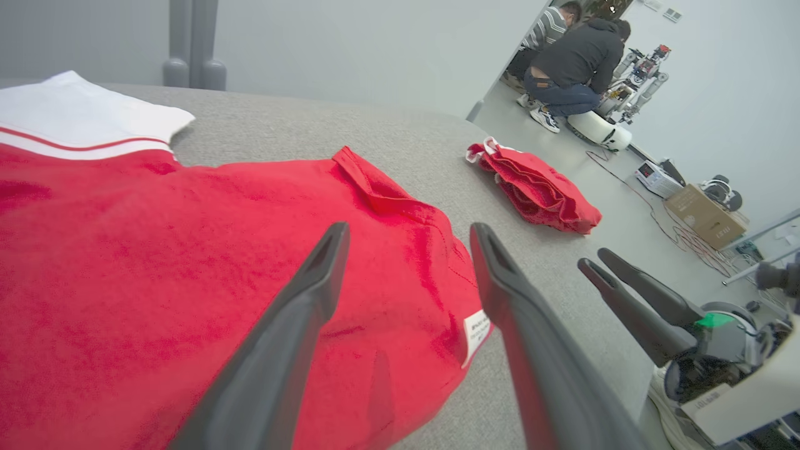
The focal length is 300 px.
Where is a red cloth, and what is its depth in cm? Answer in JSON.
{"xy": [157, 250], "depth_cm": 12.9}
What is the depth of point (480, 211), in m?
0.348
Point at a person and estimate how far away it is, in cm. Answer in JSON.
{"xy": [575, 56], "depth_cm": 206.5}
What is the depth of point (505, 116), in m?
2.107
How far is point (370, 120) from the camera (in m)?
0.396
